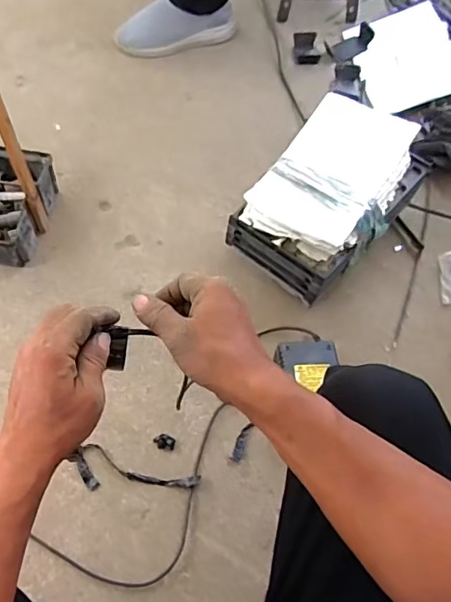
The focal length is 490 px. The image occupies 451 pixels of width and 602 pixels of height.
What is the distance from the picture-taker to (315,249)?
81.2cm

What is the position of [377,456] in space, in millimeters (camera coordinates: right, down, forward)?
(106, 112, 353)

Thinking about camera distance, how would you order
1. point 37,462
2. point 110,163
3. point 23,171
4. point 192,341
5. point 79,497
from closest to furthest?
point 37,462 < point 192,341 < point 79,497 < point 23,171 < point 110,163

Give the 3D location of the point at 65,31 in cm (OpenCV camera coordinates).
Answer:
(-37.0, -58.8, 119.2)

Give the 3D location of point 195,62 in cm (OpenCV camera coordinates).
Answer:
(-7.6, -48.2, 114.0)

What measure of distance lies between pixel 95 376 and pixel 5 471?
0.095 metres

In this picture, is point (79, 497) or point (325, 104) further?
point (325, 104)

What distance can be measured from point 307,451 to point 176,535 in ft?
1.291

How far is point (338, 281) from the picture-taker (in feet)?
2.927

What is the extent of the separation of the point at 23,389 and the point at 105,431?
1.383 ft

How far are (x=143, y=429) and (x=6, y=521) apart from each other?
1.468 ft

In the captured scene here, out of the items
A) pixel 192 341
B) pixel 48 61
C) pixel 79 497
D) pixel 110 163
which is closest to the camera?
pixel 192 341

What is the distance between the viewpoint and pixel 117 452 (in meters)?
0.708

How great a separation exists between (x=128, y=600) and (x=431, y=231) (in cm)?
78.7

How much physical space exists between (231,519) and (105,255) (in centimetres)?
50.9

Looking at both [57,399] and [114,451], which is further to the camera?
[114,451]

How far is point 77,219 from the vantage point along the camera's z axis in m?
0.925

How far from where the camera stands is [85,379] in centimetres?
35.3

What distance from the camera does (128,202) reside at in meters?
0.962

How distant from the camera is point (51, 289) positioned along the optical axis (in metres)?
0.851

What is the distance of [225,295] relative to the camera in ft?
1.317

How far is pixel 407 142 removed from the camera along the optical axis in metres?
0.885

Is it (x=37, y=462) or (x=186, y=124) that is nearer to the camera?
(x=37, y=462)
